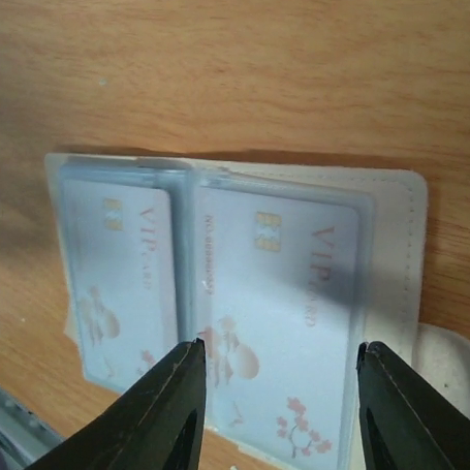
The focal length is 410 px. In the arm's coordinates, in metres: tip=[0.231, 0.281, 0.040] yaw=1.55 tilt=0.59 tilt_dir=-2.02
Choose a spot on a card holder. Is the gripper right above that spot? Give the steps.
Card holder: pixel (299, 258)
Spot straight below the gripper: (326, 322)
Gap right in the image ≈ -0.009 m
Gap up in the image ≈ 0.018 m
Image right, in the arm's axes = (cos(yaw), sin(yaw)) = (cos(1.55), sin(1.55)) = (0.021, 1.000)
Image up, in the arm's axes = (-sin(yaw), cos(yaw)) = (-1.000, 0.021)
Move = gap right * image right + gap up * image up = -0.009 * (0.021, 1.000) + 0.018 * (-1.000, 0.021) = (-0.018, -0.009) m
Goal = tip + move = (0.231, 0.281) + (-0.018, -0.009) = (0.213, 0.272) m
Distance to move = sqrt((-0.018)^2 + (-0.009)^2) = 0.02012 m
Lined up (within 0.02 m)? 0.02012 >= 0.02, so no
